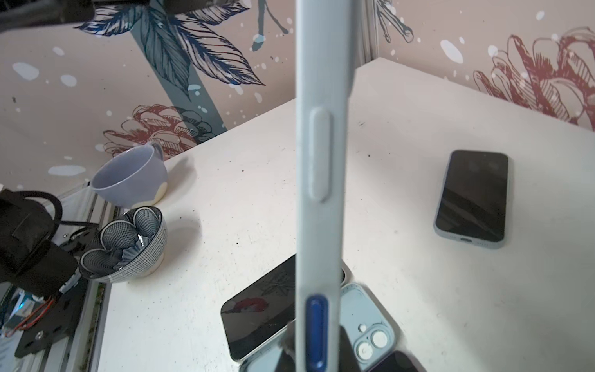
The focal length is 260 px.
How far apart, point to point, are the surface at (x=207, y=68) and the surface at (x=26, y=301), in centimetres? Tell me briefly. Around 51.9 cm.
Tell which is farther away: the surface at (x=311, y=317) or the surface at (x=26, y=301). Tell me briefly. The surface at (x=26, y=301) is the more distant one.
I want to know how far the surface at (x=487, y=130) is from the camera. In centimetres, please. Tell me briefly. Close to 40.5 cm.
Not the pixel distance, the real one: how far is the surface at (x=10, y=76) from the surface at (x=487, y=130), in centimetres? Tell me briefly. Straight line: 87.2 cm.
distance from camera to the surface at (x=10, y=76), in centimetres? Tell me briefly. I'd estimate 54.9 cm.
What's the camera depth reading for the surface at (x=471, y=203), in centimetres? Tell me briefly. It's 31.3 cm away.
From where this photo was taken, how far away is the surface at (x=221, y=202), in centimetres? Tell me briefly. The camera is 47.8 cm from the surface at (x=221, y=202).
